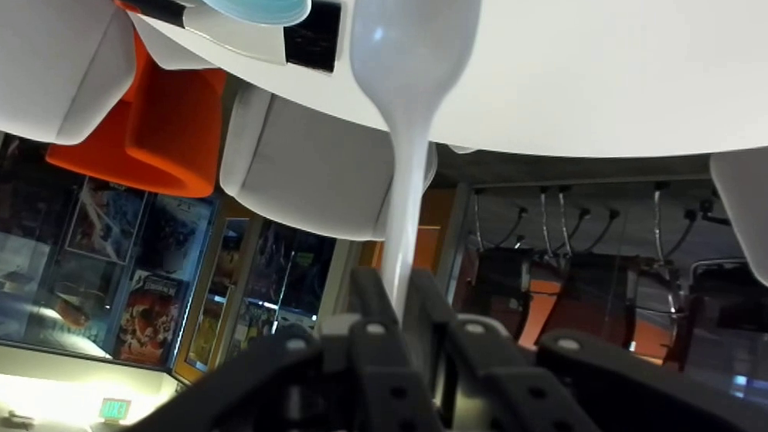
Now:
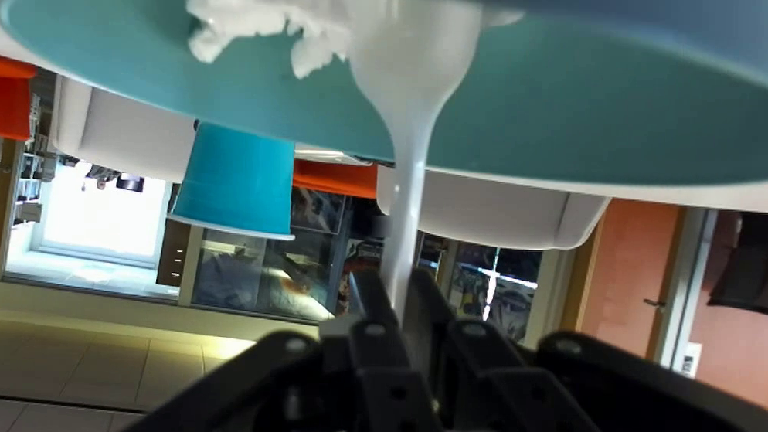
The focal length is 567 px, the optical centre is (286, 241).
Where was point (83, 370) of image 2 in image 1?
out of view
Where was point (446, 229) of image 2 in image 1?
[284, 214]
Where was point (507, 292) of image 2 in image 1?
[290, 325]
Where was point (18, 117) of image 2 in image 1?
out of view
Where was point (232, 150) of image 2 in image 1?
out of view
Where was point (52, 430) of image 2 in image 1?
out of view
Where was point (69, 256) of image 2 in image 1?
out of view
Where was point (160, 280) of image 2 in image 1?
out of view
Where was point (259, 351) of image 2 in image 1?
on the gripper
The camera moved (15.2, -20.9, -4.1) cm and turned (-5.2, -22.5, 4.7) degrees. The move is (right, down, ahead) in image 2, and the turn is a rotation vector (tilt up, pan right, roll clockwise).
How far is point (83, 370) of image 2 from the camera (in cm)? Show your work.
In image 1: out of view, so can't triangulate
Depth by eye: about 497.9 cm
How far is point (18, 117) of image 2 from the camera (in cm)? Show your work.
In image 1: out of view, so can't triangulate
Depth by eye: about 318.3 cm
